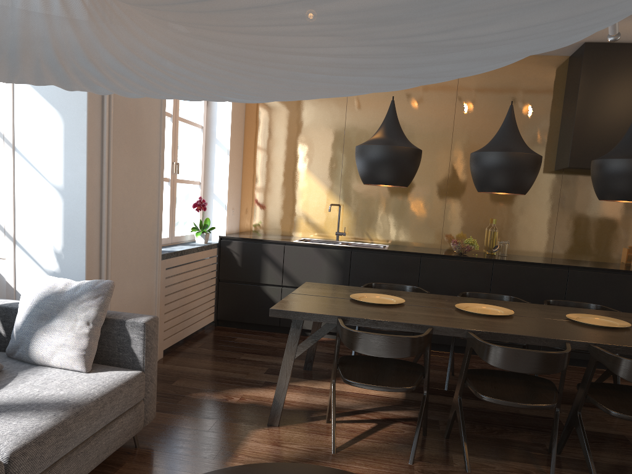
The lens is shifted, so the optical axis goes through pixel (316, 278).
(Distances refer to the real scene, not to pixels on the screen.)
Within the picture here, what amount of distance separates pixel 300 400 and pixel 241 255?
2023mm

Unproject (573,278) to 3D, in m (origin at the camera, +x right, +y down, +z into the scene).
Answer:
(2.22, 0.01, 4.70)

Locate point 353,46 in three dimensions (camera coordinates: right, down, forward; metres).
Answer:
(0.04, -0.22, 0.52)

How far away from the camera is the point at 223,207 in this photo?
17.7 ft

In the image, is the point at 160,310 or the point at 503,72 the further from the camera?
the point at 503,72

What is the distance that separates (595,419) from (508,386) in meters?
1.13

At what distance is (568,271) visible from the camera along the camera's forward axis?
4710mm

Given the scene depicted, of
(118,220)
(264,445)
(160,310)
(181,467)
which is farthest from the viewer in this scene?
(160,310)

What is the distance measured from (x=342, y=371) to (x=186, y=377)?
140 cm

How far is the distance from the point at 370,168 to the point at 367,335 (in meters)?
1.10

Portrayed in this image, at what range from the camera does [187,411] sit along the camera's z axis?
3.24 meters

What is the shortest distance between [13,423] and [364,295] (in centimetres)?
222

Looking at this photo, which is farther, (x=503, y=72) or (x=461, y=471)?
(x=503, y=72)

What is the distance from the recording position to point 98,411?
229cm

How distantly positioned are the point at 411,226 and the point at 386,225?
26 cm

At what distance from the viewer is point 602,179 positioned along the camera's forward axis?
3.11m

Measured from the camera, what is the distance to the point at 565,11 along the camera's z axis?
0.48 metres

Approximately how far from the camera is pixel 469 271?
15.9ft

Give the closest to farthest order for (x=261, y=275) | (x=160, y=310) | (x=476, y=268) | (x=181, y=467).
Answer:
(x=181, y=467) → (x=160, y=310) → (x=476, y=268) → (x=261, y=275)

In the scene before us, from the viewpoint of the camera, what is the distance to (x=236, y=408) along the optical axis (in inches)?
131

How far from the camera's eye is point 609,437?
3.30m

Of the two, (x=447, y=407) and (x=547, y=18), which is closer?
(x=547, y=18)

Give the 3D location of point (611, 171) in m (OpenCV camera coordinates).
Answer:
(1.65, -0.59, 3.05)
